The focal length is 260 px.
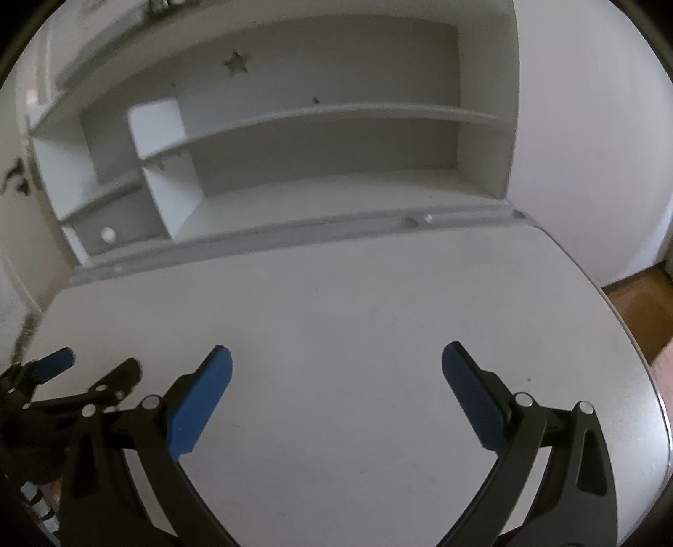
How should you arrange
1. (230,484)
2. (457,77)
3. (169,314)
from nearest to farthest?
(230,484) < (169,314) < (457,77)

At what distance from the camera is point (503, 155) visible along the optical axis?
0.296 meters

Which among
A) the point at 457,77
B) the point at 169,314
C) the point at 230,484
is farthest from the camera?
the point at 457,77

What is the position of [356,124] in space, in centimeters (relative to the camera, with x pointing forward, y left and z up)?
(38.5, -3.6, 25.8)

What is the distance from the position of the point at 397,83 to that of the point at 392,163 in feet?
0.501

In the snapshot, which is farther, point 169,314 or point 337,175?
point 337,175

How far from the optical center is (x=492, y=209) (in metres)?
0.315

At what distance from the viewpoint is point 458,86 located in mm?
331

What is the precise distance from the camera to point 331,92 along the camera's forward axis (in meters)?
0.346

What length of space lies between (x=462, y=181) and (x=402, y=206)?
16.2cm

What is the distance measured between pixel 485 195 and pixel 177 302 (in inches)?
17.72

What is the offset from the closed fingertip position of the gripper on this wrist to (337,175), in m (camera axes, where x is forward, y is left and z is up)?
(0.305, -0.003, 0.215)

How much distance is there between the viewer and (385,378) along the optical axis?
6.56 inches

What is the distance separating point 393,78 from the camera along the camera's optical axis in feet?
1.083

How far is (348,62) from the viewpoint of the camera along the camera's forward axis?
0.310m

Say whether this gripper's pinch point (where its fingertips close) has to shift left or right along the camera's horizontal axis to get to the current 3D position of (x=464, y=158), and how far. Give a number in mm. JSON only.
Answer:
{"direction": "right", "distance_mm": 237}

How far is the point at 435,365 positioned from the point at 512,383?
6.3 cm

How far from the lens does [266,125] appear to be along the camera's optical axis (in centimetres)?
24.7

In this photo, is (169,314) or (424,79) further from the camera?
(424,79)

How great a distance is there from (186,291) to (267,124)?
0.673 feet

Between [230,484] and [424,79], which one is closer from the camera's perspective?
[230,484]

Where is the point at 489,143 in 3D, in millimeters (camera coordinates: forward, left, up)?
(316, -242, 210)

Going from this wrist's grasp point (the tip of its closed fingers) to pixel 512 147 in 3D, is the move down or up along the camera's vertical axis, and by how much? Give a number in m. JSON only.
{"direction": "up", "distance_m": 0.221}

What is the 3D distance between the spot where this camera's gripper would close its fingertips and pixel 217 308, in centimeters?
15.2

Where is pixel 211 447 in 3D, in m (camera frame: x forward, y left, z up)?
(0.134, 0.085, -0.117)

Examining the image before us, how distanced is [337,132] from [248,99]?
164 millimetres

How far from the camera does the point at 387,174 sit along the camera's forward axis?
16.75 inches
